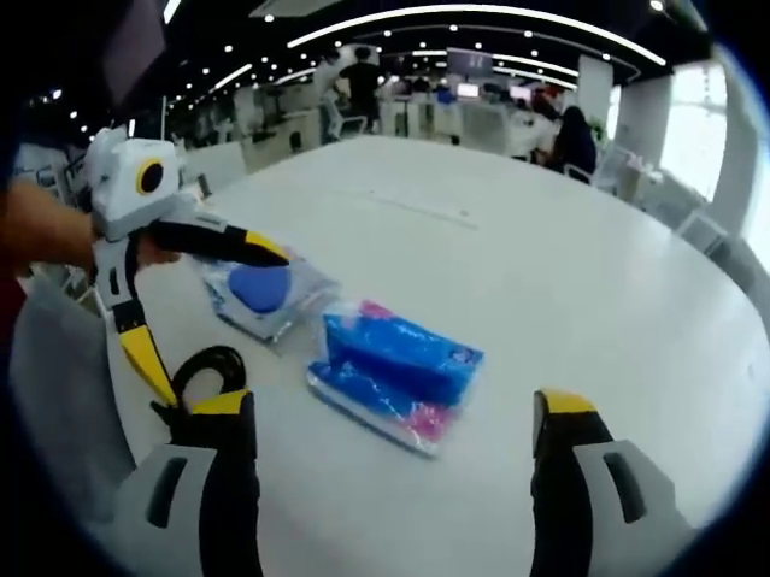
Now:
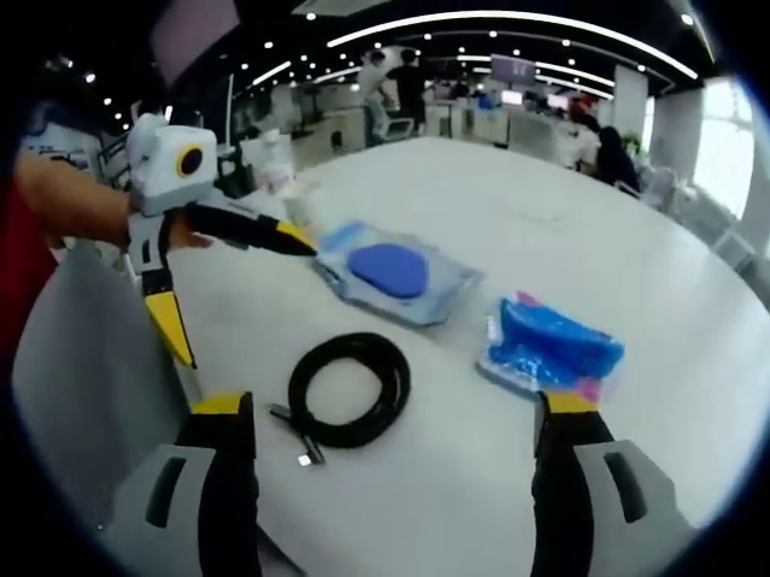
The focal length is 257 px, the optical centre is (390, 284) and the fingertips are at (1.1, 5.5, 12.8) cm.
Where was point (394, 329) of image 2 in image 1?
[248, 343]
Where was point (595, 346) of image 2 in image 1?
[430, 370]
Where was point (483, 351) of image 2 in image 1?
[307, 368]
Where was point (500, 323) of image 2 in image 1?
[326, 339]
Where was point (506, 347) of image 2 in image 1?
[332, 366]
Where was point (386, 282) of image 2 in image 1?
[251, 297]
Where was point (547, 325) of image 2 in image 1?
[381, 344]
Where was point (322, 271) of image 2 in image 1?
[211, 288]
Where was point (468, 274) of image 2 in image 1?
[320, 285]
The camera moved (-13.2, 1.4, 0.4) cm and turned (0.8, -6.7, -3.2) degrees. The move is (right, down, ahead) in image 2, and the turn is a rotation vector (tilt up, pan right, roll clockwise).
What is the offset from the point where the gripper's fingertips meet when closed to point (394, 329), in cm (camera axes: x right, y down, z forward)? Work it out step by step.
Same point in image 1: (248, 343)
Lens distortion: too large to triangulate
Depth ≈ 25.3 cm
Right of the camera = (x - centre x) × depth / focal length = (394 - 390) × 25.3 / 257 = 0.4 cm
Down from the camera = (y - centre y) × depth / focal length = (329 - 284) × 25.3 / 257 = 4.4 cm
Offset = (right, down, depth) - fingertips = (0.4, 4.4, 25.3) - (1.1, 5.5, 12.8) = (-0.7, -1.1, 12.5) cm
Between the fingers? no
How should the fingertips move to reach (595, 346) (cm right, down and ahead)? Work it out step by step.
Same point in image 1: (430, 370)
Lens distortion: too large to triangulate
Depth ≈ 16.5 cm
Right of the camera ≈ 17.8 cm
Down from the camera ≈ 5.4 cm
Offset = (right, down, depth) - fingertips = (17.8, 5.4, 16.5) - (1.1, 5.5, 12.8) = (16.7, -0.1, 3.7) cm
Between the fingers? no
